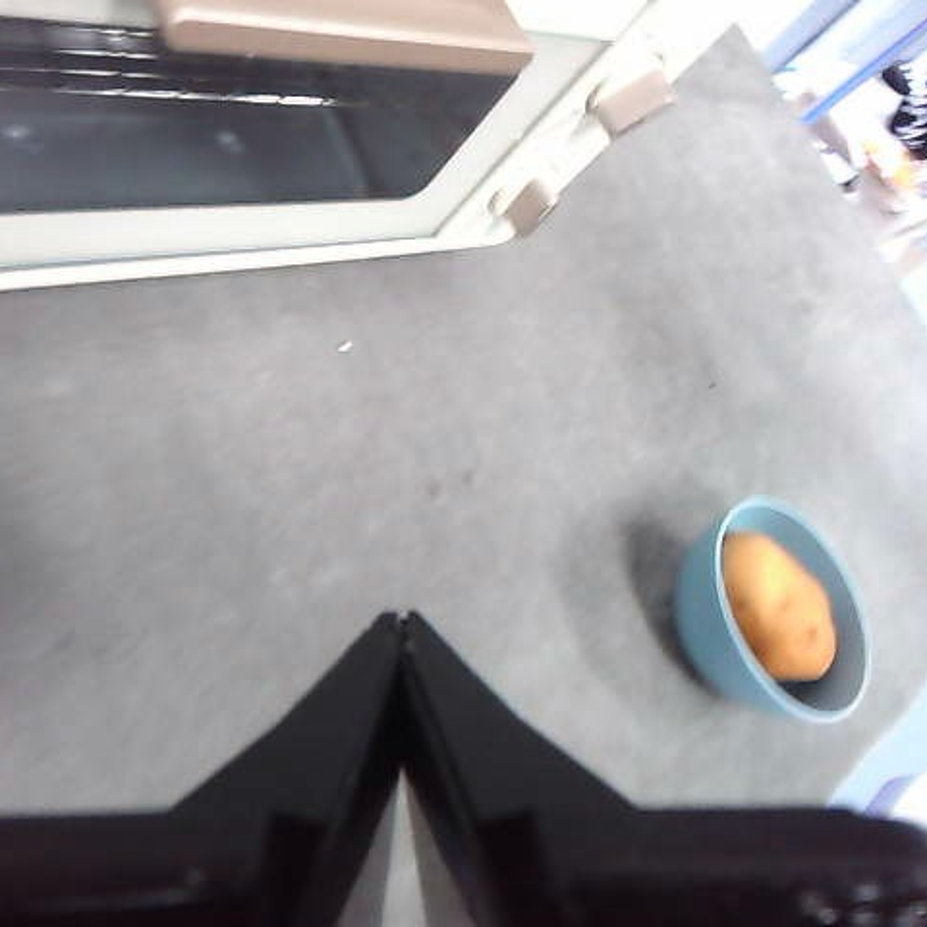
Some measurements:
fingers closest to the potato at (x=781, y=605) or the oven at (x=155, y=215) = The oven.
fingertip distance (the bowl at (x=703, y=601)) = 37 cm.
